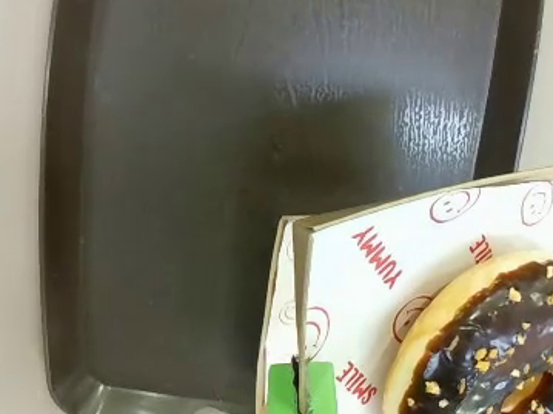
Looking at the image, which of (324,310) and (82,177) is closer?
(324,310)

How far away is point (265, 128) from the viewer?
1.093 ft

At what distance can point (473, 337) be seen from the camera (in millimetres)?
136

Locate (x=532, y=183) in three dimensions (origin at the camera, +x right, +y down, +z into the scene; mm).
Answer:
(72, -7, 147)

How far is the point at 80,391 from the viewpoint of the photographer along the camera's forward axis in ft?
1.215

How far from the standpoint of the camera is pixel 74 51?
312mm

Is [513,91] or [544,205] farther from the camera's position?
[513,91]

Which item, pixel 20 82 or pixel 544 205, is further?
pixel 20 82

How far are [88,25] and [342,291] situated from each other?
256 mm

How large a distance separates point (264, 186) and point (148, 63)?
0.103 metres

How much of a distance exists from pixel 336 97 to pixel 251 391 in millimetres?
208

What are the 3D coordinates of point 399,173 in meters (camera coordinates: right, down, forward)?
(0.076, -0.021, 0.340)

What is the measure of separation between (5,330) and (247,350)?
18.0cm

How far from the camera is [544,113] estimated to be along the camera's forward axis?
0.334 metres

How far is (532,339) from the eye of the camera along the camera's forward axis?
14.0 cm

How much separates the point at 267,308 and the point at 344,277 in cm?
19.8

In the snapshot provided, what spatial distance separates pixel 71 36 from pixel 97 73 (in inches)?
1.14

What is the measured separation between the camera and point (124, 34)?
0.319 metres

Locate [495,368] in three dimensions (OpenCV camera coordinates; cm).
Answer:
(5.9, 4.4, 13.8)

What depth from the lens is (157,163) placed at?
0.338 metres

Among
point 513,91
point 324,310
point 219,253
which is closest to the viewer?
point 324,310

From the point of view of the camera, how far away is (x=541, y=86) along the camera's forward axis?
33.0 centimetres

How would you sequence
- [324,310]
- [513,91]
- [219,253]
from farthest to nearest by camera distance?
[219,253]
[513,91]
[324,310]
